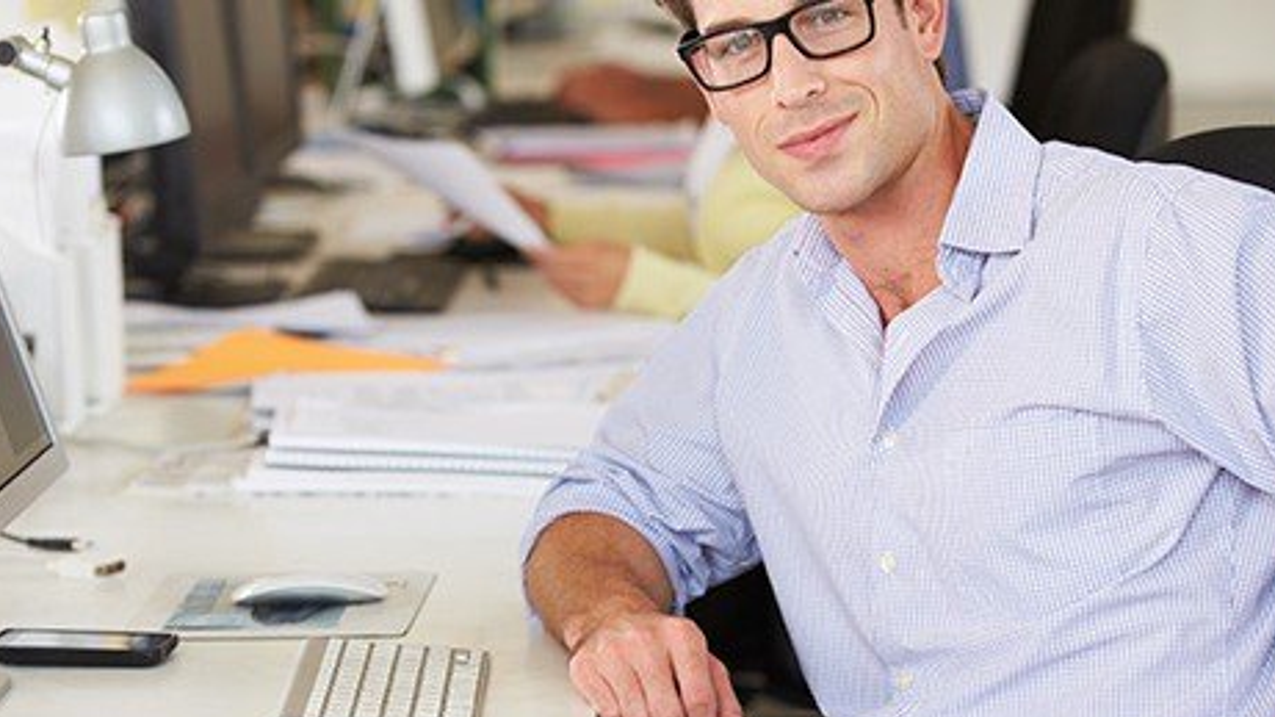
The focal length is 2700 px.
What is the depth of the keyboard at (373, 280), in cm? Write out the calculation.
Edge pixels: (303, 285), (461, 284)
Physical span ≈ 19.8 cm
Span in pixels = √((461 − 303)² + (285 − 284)²) = 158 px
Distance = focal length × physical span ÷ span in pixels = 2700 × 19.8 ÷ 158 = 338.4 cm
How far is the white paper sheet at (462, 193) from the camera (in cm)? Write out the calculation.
Edge pixels: (359, 132), (546, 251)
Physical span ≈ 27.4 cm
Span in pixels = √((546 − 359)² + (251 − 132)²) = 222 px
Distance = focal length × physical span ÷ span in pixels = 2700 × 27.4 ÷ 222 = 333.2 cm
